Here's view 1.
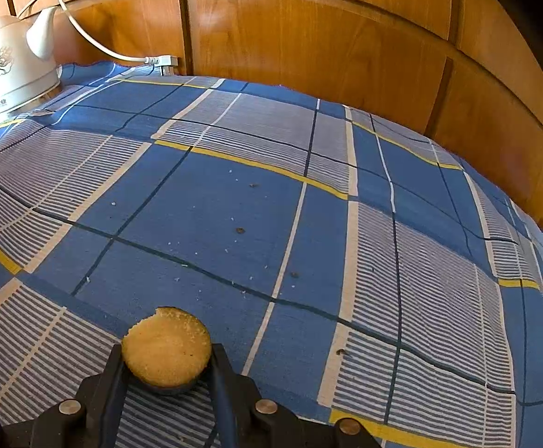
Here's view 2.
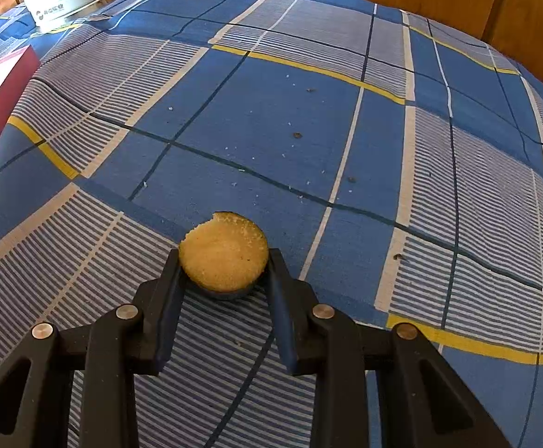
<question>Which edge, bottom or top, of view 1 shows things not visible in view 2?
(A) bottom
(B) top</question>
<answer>(B)</answer>
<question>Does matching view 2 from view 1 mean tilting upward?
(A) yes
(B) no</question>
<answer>(B)</answer>
